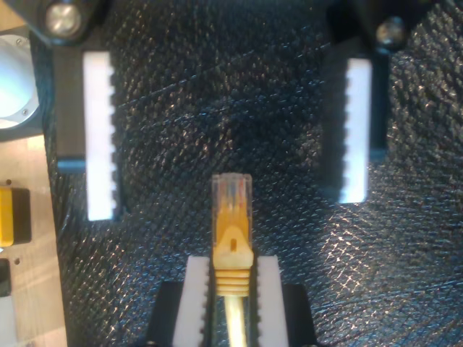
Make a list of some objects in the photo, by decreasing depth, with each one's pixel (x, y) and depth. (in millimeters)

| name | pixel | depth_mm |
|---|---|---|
| black plastic part | [5, 274] | 572 |
| white round metal device | [19, 98] | 559 |
| black plastic part | [20, 197] | 558 |
| yellow plastic block | [6, 231] | 525 |

